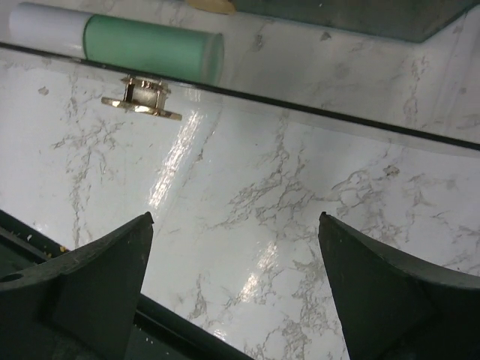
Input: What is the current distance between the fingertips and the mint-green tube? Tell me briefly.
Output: About 9.1 cm.
